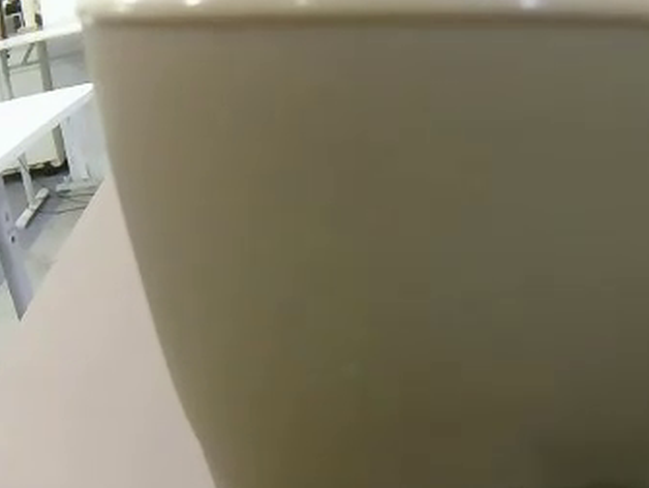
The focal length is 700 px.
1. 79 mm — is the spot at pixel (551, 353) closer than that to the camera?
yes
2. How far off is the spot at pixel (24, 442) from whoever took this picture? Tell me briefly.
Close to 258 mm.
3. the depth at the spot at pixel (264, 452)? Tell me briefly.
Close to 67 mm.
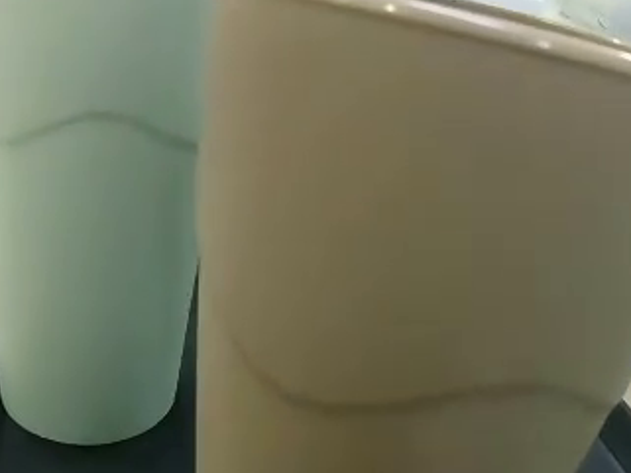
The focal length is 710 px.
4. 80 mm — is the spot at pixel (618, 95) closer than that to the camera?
yes
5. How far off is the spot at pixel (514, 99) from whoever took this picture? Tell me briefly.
Close to 66 mm.
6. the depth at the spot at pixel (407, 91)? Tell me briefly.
Close to 68 mm.
